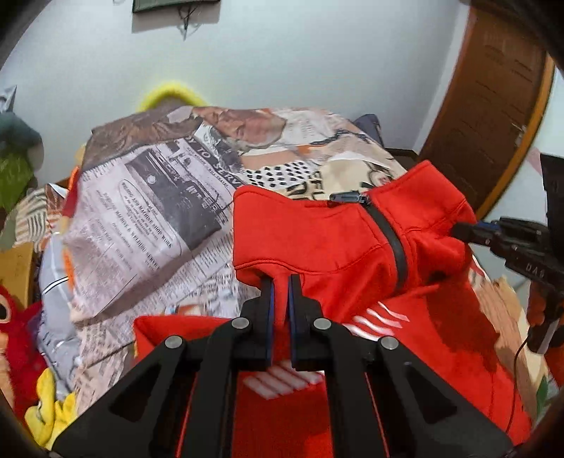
Input: Tell me the distance from the viewpoint to the red zip jacket at (x=317, y=240).
Output: About 0.154 m
Input: Is it the case that the printed bedspread at (x=148, y=218) is closer to the camera than the spot at pixel (x=244, y=178)?
Output: Yes
Input: the spot at pixel (x=132, y=165) further from lens than the spot at pixel (x=265, y=282)
Output: Yes
Input: What is the direct line distance between the red zip jacket at (x=317, y=240) and the printed bedspread at (x=148, y=218)?
Output: About 0.206 m
Input: Find the distance between the spot at pixel (x=265, y=282) and the spot at pixel (x=132, y=165).
Output: About 0.265 m
